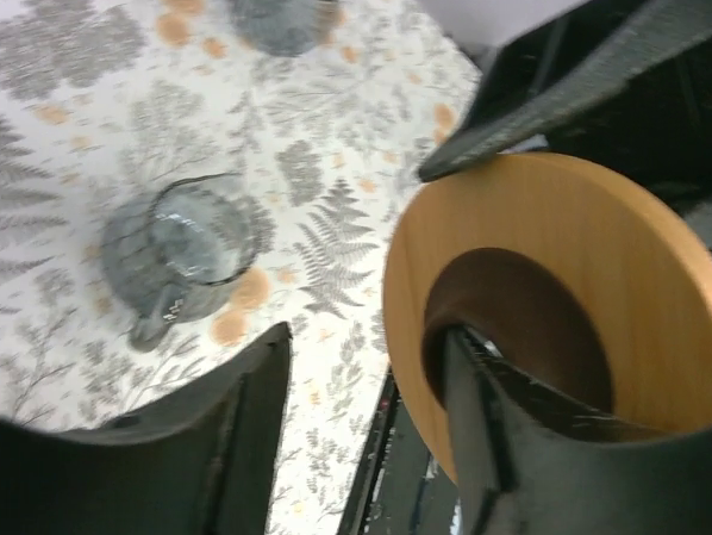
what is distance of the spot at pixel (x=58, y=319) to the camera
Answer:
About 13.5in.
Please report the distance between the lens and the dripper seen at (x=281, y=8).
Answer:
About 20.5in.
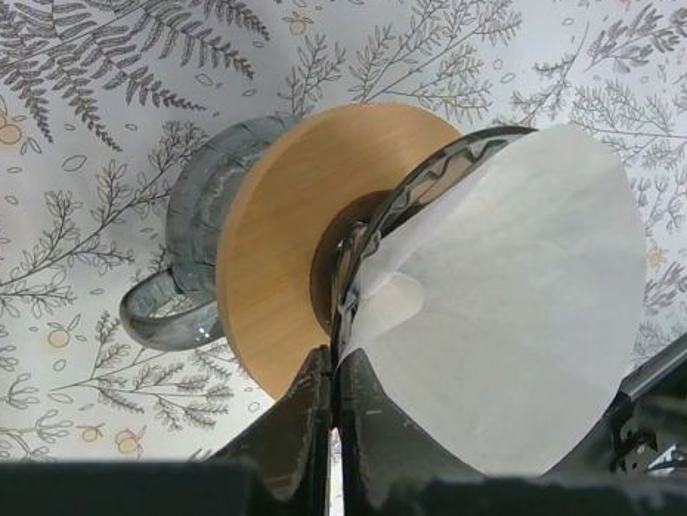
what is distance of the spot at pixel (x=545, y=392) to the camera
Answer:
About 7.0in.
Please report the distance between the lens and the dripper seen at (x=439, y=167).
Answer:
About 5.6in.
